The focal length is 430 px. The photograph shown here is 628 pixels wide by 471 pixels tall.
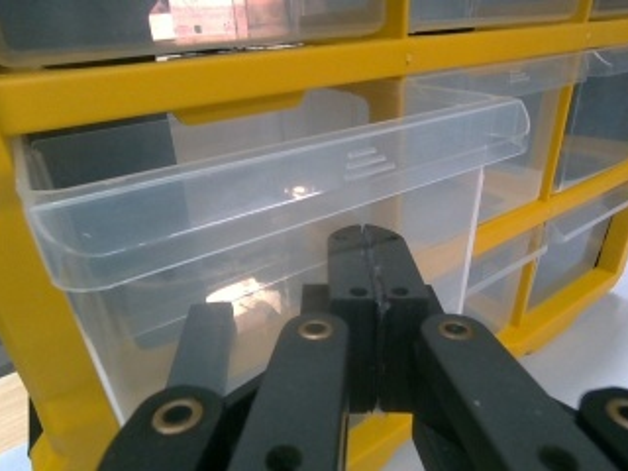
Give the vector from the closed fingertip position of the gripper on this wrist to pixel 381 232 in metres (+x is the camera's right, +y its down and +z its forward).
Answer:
(0.009, -0.008, 0.013)

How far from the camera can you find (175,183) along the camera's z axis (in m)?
0.073

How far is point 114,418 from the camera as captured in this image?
0.115 metres

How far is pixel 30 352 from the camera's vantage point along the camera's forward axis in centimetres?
10.8

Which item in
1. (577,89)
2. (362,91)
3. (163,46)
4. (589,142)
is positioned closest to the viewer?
(163,46)

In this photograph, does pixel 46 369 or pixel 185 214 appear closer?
pixel 185 214

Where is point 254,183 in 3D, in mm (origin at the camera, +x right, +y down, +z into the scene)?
(-11, -10, 81)

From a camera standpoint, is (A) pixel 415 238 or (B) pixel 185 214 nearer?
(B) pixel 185 214

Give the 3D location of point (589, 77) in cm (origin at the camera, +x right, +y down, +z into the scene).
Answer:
(14.7, -8.4, 22.3)

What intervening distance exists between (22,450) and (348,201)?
27.7 centimetres

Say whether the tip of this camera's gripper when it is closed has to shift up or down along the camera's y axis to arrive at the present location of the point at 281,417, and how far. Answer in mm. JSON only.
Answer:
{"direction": "down", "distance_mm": 17}

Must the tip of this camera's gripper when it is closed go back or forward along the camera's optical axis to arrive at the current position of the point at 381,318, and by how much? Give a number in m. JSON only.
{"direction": "back", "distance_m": 0.031}

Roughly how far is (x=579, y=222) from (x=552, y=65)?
122mm

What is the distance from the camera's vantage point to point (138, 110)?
0.105 m

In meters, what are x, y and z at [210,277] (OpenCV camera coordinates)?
(-0.023, 0.009, 0.094)

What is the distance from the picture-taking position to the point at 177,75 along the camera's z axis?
107 mm

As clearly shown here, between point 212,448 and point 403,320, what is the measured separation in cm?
4.3

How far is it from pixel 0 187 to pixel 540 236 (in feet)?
0.839

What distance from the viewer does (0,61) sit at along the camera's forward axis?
0.307 ft

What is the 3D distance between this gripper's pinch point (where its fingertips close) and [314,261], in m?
0.011

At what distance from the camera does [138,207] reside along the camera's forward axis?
0.233 ft

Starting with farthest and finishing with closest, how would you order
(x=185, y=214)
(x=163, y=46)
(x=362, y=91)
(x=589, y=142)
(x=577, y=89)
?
(x=589, y=142) → (x=577, y=89) → (x=362, y=91) → (x=163, y=46) → (x=185, y=214)

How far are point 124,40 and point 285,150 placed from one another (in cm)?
5.5

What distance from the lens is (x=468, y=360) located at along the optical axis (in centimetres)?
6.7

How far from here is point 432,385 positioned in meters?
0.070

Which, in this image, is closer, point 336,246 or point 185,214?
point 185,214

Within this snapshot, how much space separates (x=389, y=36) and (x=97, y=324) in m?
0.125
